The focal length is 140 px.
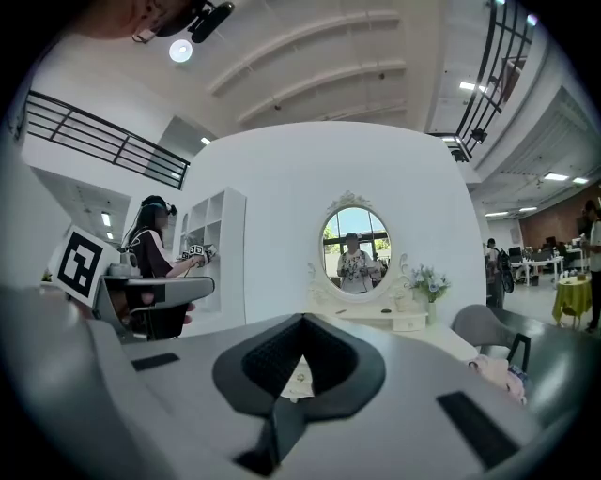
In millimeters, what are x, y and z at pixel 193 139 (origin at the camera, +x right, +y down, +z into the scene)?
(-2612, -2509, 2455)

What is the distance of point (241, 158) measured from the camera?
4.610 ft

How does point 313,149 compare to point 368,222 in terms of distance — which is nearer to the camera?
point 368,222

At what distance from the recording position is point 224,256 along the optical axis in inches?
41.45

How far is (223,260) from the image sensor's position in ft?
3.400

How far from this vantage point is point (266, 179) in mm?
1189

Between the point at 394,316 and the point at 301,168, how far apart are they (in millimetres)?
1187

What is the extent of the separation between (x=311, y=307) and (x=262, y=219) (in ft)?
2.519

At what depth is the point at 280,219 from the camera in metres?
1.061

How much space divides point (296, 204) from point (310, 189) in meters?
0.151

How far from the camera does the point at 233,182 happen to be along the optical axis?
4.527 ft

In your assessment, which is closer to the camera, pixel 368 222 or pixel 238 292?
pixel 368 222

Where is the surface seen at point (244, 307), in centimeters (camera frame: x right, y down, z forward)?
(-49.4, 55.0, 110.4)

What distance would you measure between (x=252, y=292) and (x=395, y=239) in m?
1.095

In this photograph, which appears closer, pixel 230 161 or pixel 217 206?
pixel 217 206

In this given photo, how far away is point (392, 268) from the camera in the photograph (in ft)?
2.343

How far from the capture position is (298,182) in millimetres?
1046
